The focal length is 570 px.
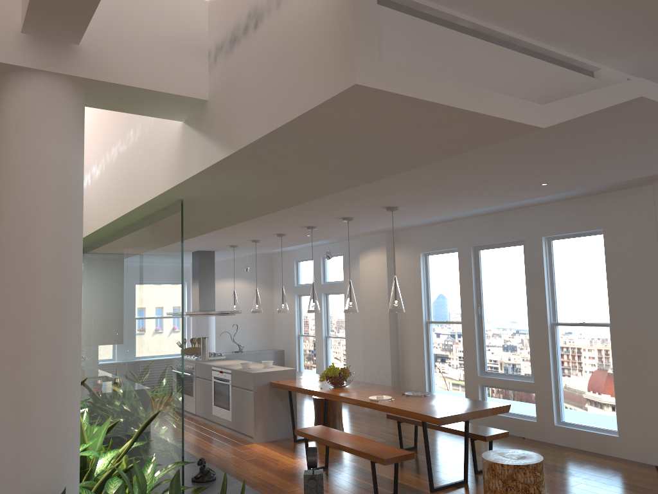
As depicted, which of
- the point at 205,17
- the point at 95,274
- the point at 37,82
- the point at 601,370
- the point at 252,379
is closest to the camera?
the point at 37,82

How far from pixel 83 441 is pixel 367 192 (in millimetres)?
2706

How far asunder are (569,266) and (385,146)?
190 inches

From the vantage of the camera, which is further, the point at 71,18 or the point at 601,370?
the point at 601,370

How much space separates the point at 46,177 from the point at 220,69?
2.79 ft

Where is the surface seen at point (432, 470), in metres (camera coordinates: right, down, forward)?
(1.01, 2.16, 5.52)

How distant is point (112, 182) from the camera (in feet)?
13.5

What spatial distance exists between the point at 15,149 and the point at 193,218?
1882 millimetres

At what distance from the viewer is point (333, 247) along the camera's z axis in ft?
33.4

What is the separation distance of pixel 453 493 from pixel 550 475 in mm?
1068

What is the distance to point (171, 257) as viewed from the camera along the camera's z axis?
3432 mm

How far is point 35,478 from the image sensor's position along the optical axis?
2.10 meters

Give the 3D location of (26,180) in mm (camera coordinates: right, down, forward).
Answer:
(-1164, -255, 2189)

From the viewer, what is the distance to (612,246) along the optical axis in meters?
5.91

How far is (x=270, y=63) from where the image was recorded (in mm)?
2104

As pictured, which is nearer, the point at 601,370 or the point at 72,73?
the point at 72,73

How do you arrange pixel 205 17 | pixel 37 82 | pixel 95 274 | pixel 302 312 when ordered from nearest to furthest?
pixel 37 82, pixel 205 17, pixel 95 274, pixel 302 312

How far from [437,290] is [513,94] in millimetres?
6073

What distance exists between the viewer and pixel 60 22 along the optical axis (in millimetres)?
2124

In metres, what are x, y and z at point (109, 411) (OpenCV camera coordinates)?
(-1.77, 1.32, 4.59)

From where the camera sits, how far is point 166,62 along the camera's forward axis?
2512 millimetres

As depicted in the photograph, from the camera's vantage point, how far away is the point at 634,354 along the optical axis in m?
5.68
